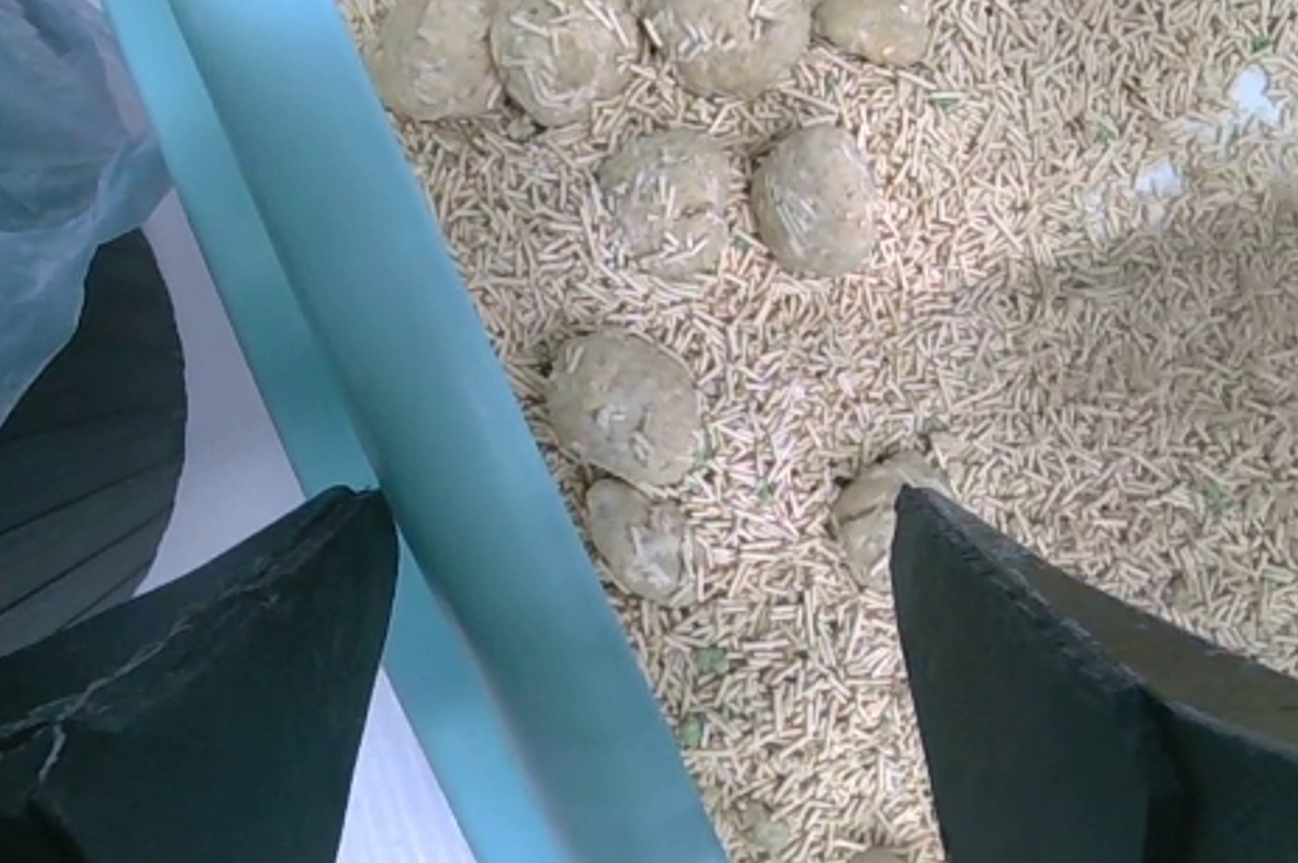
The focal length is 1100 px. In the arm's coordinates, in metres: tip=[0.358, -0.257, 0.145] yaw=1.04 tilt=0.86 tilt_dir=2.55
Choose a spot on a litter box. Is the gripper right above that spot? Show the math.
Litter box: at (545, 738)
Where the gripper would land: (614, 456)
Error right in the picture ≈ -0.012 m
Error up in the picture ≈ -0.025 m
Picture right, in the arm's axes = (cos(yaw), sin(yaw)) = (cos(1.04), sin(1.04)) = (0.506, 0.862)
Picture up, in the arm's axes = (-sin(yaw), cos(yaw)) = (-0.862, 0.506)
Move = error right · picture right + error up · picture up = -0.012 · (0.506, 0.862) + (-0.025) · (-0.862, 0.506) = (0.015, -0.023) m
Goal = tip + move = (0.358, -0.257) + (0.015, -0.023) = (0.373, -0.280) m
Distance to move = √(0.015² + (-0.023)²) = 0.027 m
Lined up (within 0.02 m)? 0.027 ≥ 0.02, so no
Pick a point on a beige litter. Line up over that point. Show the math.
Beige litter: at (1192, 298)
Where the gripper would land: (614, 456)
Error right in the picture ≈ 0.143 m
Error up in the picture ≈ 0.037 m
Picture right, in the arm's axes = (cos(yaw), sin(yaw)) = (cos(1.04), sin(1.04)) = (0.506, 0.862)
Picture up, in the arm's axes = (-sin(yaw), cos(yaw)) = (-0.862, 0.506)
Move = error right · picture right + error up · picture up = 0.143 · (0.506, 0.862) + 0.037 · (-0.862, 0.506) = (0.040, 0.142) m
Goal = tip + move = (0.358, -0.257) + (0.040, 0.142) = (0.398, -0.115) m
Distance to move = √(0.040² + 0.142²) = 0.148 m
Lined up already (within 0.02 m)? 0.148 ≥ 0.02, so no
